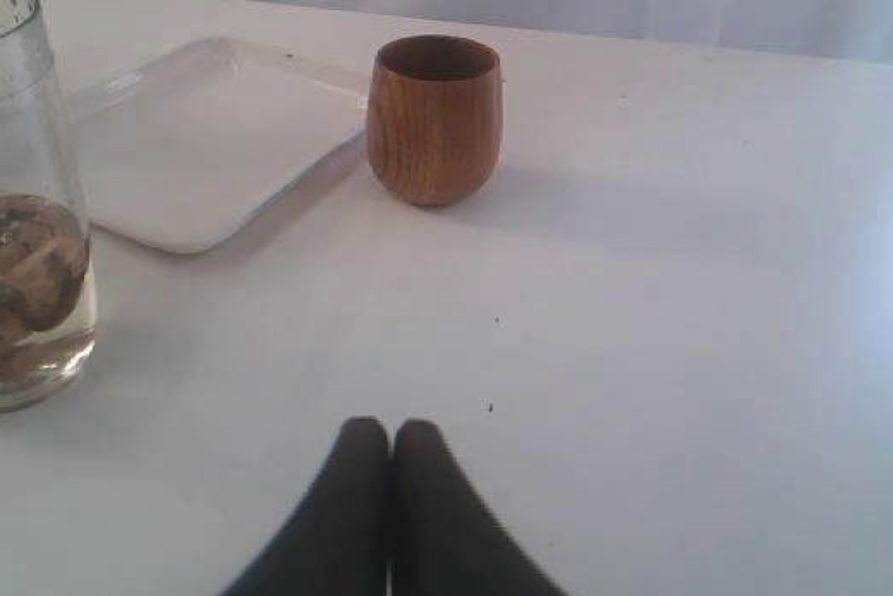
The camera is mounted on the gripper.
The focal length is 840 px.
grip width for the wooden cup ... 7.2 centimetres
